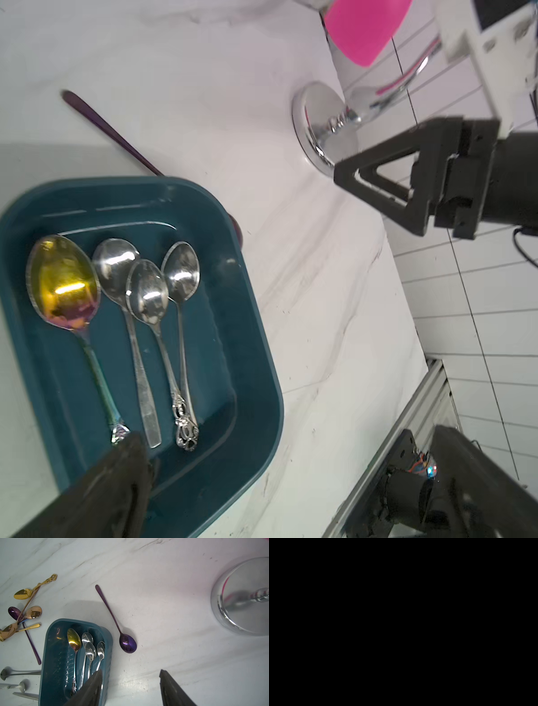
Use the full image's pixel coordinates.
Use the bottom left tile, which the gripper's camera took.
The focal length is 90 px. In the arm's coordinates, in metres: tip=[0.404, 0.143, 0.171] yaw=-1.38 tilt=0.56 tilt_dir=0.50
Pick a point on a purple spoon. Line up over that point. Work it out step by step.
Purple spoon: pixel (127, 643)
Going straight down, the gripper lands at: (142, 647)
Error right in the image ≈ -0.035 m
Error up in the image ≈ 0.010 m
Image right, in the arm's axes = (cos(yaw), sin(yaw)) = (cos(-1.38), sin(-1.38)) = (0.190, -0.982)
Image up, in the arm's axes = (-sin(yaw), cos(yaw)) = (0.982, 0.190)
Move = error right × image right + error up × image up = -0.035 × (0.190, -0.982) + 0.010 × (0.982, 0.190) = (0.003, 0.036) m
Goal = tip + move = (0.404, 0.143) + (0.003, 0.036) = (0.407, 0.179) m
Length of the move = √(0.003² + 0.036²) = 0.036 m
Lined up before moving (within 0.02 m)? 0.036 ≥ 0.02, so no
